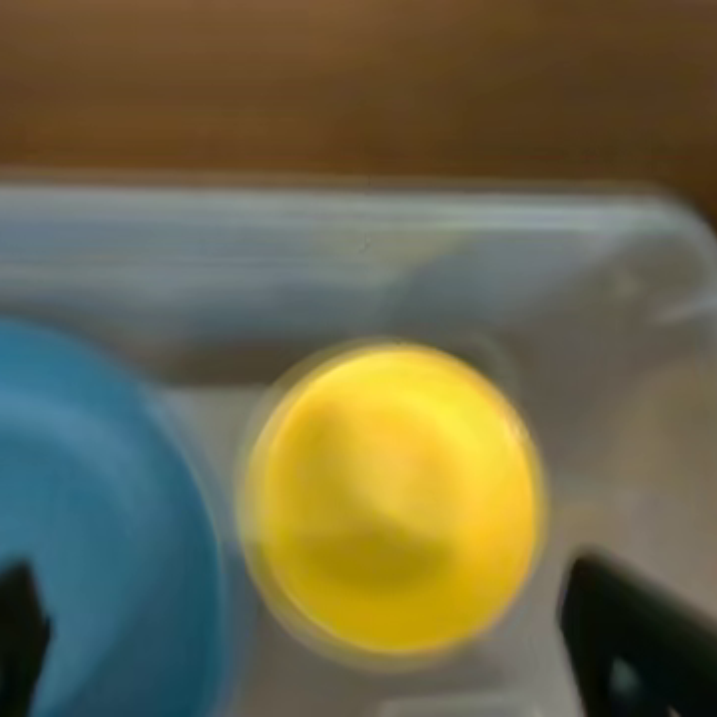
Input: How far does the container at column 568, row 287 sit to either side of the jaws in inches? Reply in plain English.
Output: My estimate is 4.0 inches to the right.
